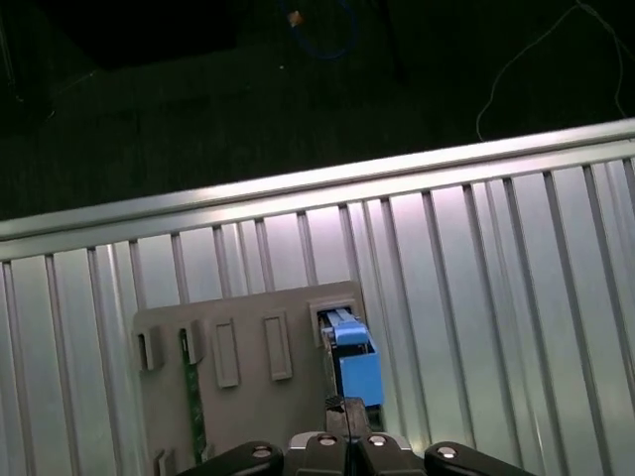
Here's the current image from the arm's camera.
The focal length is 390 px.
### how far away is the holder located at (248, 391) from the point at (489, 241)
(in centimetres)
26.1 centimeters

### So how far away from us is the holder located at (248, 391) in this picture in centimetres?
34.7 centimeters

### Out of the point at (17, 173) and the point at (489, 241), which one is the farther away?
The point at (17, 173)

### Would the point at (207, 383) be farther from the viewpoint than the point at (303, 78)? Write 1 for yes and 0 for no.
0

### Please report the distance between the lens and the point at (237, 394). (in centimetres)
34.7 centimeters

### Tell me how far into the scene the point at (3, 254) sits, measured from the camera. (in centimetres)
35.7 centimeters

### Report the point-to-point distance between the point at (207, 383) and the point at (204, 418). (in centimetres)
3.1 centimeters

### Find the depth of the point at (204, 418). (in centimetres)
34.6 centimeters

